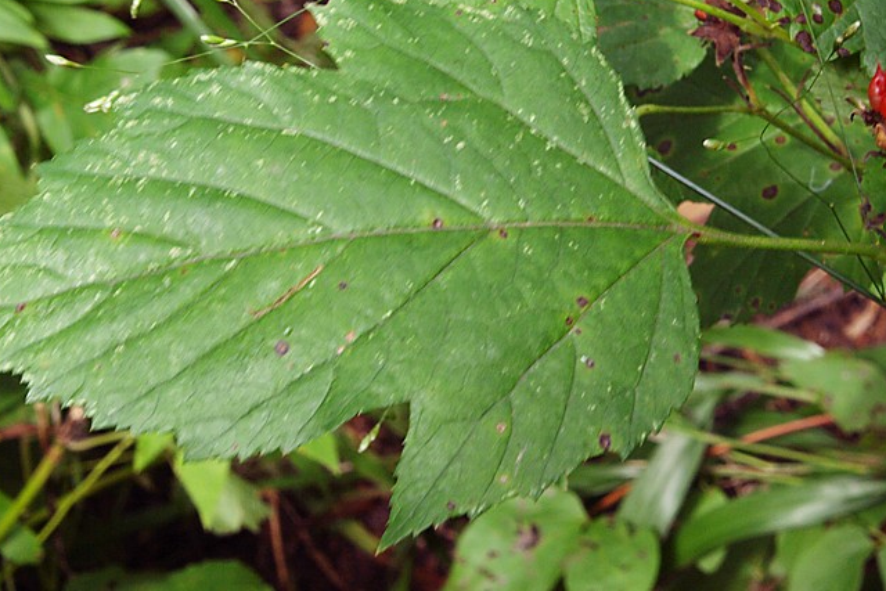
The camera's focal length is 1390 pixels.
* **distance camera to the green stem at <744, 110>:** 20 centimeters
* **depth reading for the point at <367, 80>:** 18 centimeters
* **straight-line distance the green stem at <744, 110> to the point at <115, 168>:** 9 centimeters
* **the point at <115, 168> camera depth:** 17 centimeters
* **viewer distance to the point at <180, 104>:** 17 centimeters
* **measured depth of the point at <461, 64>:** 18 centimeters
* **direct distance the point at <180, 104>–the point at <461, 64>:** 4 centimeters
